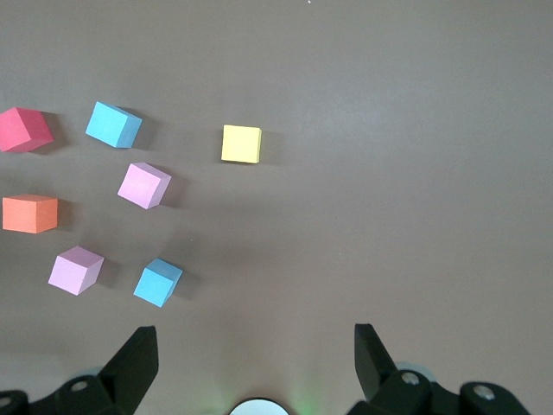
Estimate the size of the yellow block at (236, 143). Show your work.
True span ≈ 6.3 cm
Edges: (223, 142), (259, 145)
Apparent span = √((259 - 223)² + (145 - 142)²) = 36 px
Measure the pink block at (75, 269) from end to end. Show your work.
True span ≈ 8.6 cm
Edges: (66, 291), (84, 249)
Apparent span = √((84 - 66)² + (291 - 249)²) = 46 px
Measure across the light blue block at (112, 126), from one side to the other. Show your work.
True span ≈ 6.4 cm
Edges: (106, 142), (120, 109)
Apparent span = √((120 - 106)² + (142 - 109)²) = 36 px
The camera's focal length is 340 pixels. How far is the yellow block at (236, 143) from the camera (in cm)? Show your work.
Depth = focal length · true span / apparent span = 340 · 6.3 / 36 = 59.5 cm
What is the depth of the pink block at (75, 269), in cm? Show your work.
Depth = focal length · true span / apparent span = 340 · 8.6 / 46 = 63.6 cm
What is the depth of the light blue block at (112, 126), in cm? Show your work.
Depth = focal length · true span / apparent span = 340 · 6.4 / 36 = 60.4 cm
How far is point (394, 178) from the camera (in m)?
0.639
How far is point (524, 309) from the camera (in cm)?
67.6
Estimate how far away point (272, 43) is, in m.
0.605
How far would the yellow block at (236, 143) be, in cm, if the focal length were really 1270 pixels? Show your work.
Depth = focal length · true span / apparent span = 1270 · 6.3 / 36 = 222.2 cm
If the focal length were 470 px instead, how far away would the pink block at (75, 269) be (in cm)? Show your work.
Depth = focal length · true span / apparent span = 470 · 8.6 / 46 = 87.9 cm
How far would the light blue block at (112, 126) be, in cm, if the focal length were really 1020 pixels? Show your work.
Depth = focal length · true span / apparent span = 1020 · 6.4 / 36 = 181.3 cm
